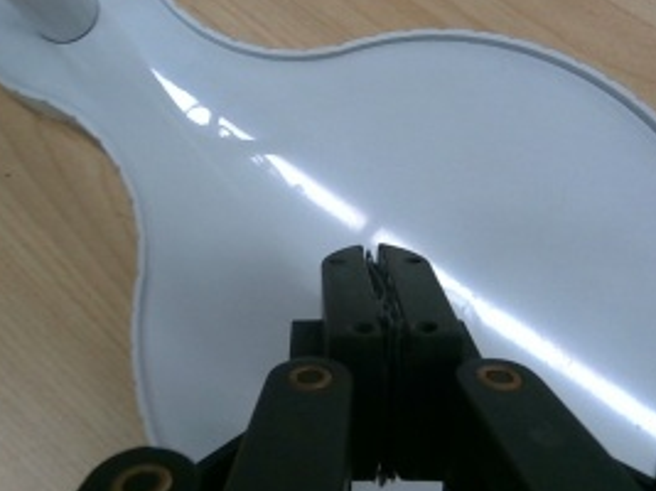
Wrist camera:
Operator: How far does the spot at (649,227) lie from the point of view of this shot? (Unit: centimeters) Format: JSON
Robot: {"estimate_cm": 15}
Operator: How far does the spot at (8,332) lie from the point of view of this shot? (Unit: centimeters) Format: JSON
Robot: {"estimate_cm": 16}
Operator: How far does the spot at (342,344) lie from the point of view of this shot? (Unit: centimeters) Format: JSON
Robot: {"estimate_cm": 8}
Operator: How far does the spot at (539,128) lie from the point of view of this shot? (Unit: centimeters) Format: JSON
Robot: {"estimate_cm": 15}
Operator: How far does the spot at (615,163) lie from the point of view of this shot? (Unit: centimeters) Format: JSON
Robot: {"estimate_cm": 15}
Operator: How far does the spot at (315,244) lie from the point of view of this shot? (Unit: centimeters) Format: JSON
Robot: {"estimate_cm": 15}
